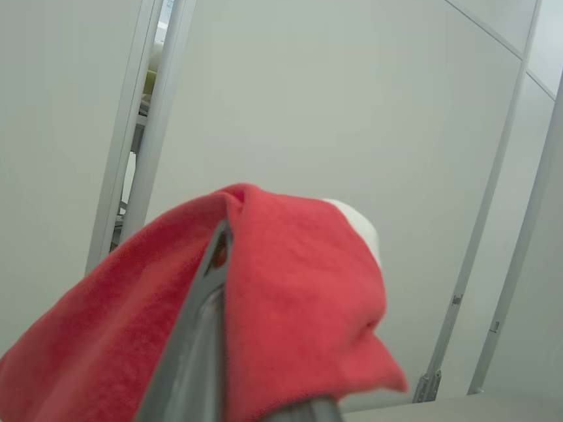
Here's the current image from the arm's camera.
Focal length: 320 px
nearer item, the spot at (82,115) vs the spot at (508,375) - the spot at (82,115)
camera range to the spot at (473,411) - 62.2cm
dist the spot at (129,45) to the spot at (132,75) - 4.6cm
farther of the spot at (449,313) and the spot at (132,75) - the spot at (449,313)
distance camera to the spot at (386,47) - 76.6cm
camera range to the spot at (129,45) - 47.6cm
